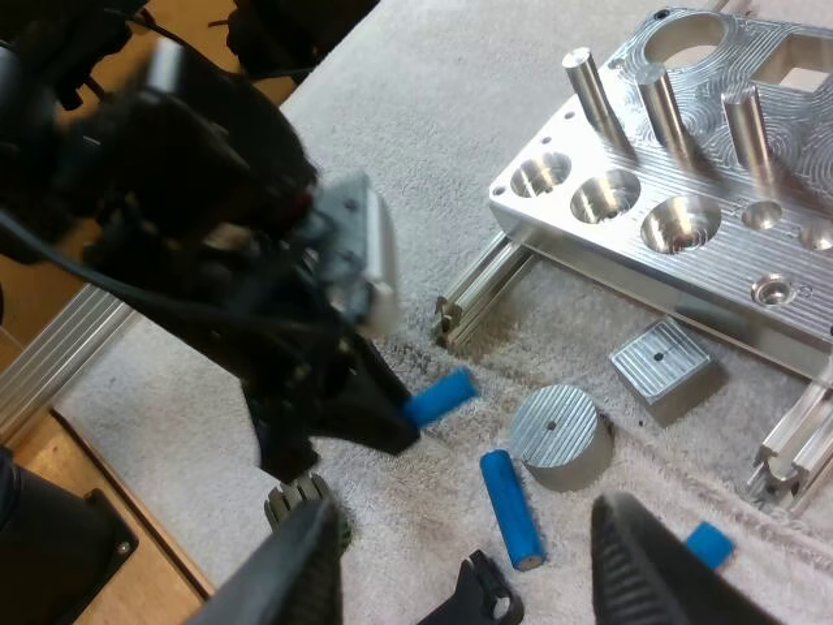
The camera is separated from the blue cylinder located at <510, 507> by 16.4 in.
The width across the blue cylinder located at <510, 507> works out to 0.7 in.
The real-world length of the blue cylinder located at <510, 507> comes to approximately 2.6 in.
